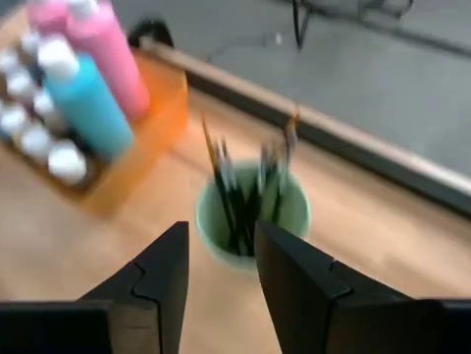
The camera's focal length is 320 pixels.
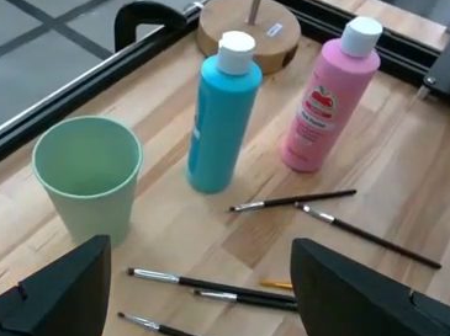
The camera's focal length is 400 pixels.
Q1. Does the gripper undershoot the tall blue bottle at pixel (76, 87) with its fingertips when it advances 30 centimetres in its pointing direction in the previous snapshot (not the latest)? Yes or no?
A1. no

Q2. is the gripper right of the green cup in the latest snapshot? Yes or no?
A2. yes

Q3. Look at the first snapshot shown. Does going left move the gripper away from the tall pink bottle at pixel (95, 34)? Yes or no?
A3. no

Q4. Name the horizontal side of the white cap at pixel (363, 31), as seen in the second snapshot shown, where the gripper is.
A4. left

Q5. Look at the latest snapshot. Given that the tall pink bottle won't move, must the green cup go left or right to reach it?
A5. right

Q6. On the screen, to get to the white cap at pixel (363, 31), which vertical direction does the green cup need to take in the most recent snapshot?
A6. up

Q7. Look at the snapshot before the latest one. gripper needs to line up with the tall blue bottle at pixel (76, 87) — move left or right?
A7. left

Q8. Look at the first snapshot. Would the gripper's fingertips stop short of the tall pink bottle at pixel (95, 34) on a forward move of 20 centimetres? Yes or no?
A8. yes

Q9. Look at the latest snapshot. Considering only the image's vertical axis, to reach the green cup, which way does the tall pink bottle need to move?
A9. down

